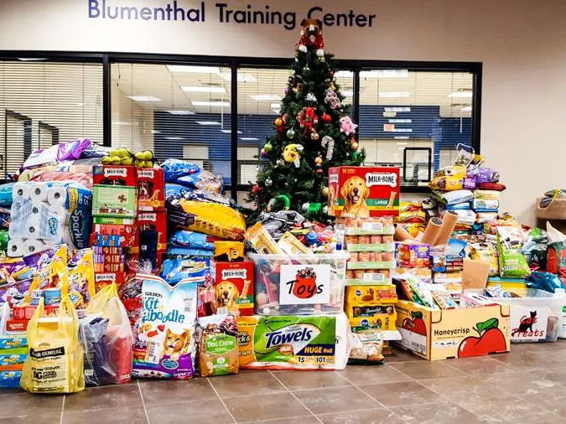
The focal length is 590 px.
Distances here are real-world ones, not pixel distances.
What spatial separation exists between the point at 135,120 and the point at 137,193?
2170mm

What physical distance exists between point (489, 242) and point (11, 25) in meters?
4.98

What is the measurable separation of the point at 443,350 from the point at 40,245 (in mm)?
2857

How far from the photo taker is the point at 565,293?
453 centimetres

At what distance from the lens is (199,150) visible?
606 cm

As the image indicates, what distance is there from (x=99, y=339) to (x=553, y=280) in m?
3.43

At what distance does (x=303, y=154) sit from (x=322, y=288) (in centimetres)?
164

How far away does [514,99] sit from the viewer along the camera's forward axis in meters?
6.17

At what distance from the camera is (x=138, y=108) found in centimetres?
599

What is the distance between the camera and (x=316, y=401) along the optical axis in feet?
10.00

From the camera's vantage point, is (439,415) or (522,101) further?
(522,101)

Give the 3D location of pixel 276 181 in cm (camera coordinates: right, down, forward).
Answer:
(-6, -26, 512)

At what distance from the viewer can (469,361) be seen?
3.83 metres

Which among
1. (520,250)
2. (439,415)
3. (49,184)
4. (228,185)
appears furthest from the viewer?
(228,185)

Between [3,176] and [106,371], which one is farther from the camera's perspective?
[3,176]

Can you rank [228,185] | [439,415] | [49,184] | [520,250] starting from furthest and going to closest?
[228,185] → [520,250] → [49,184] → [439,415]

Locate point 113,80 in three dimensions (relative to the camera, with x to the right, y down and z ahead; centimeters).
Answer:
(-169, -132, 598)

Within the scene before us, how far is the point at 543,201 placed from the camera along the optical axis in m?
5.98

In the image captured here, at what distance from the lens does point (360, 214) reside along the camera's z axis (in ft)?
13.4

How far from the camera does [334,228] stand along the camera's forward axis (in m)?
4.22

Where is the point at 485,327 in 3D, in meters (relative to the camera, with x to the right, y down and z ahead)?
(1.38, 0.79, 4.00)

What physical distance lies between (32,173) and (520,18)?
5.00 meters

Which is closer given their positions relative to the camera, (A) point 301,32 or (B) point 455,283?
(B) point 455,283
